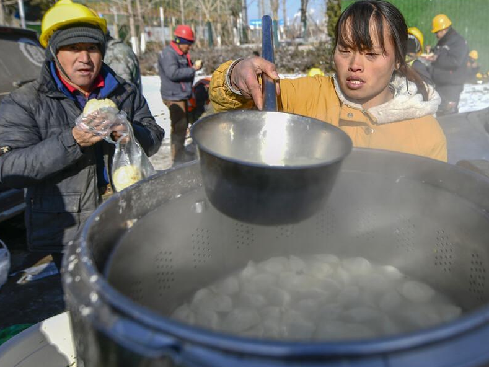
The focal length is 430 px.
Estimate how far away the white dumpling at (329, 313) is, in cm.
127.4
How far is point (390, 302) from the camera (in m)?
1.330
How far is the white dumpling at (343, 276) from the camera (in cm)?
150.1
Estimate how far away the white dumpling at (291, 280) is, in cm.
146.5
